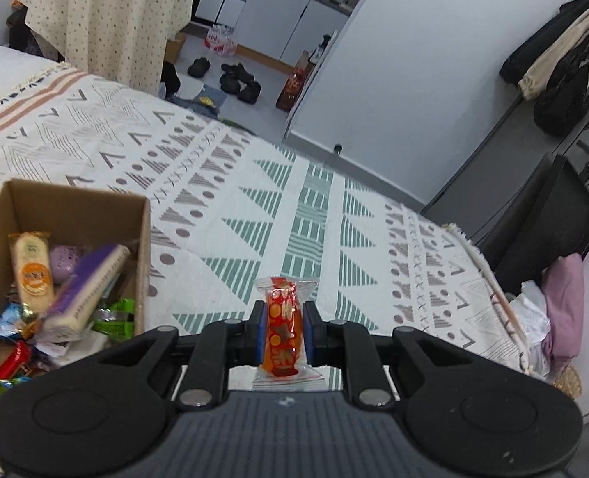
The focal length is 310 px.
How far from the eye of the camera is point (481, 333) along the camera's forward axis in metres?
0.469

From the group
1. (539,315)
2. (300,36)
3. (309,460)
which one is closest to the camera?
(309,460)

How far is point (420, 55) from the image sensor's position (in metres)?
1.126

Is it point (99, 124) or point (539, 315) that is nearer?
point (99, 124)

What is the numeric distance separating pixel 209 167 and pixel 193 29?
265.2 centimetres

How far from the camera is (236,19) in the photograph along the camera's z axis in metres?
2.359

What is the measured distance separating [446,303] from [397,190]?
4.036ft

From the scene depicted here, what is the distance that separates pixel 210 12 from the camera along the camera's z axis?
7.724 ft

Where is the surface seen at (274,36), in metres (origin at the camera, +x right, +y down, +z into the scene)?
(-0.151, -1.669, 2.115)

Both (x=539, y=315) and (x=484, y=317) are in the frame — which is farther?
(x=539, y=315)

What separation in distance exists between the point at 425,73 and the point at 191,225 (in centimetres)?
133.3

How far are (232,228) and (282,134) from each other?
129.6 centimetres

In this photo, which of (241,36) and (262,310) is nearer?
(262,310)

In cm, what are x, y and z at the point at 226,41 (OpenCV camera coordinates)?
(-51.4, -153.2, 196.6)

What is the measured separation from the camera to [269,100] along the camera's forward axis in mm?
1793

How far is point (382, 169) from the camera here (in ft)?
5.165

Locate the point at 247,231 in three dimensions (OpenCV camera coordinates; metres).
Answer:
(-0.063, -0.010, 0.413)

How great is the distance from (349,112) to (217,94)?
757 millimetres

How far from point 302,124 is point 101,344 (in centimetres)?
147.0

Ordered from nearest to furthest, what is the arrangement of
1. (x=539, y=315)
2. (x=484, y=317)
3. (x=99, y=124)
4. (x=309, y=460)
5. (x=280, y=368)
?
(x=309, y=460)
(x=280, y=368)
(x=99, y=124)
(x=484, y=317)
(x=539, y=315)

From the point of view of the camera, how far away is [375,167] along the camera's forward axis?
1.577 metres

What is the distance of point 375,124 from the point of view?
1.412m

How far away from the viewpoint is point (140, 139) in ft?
1.462
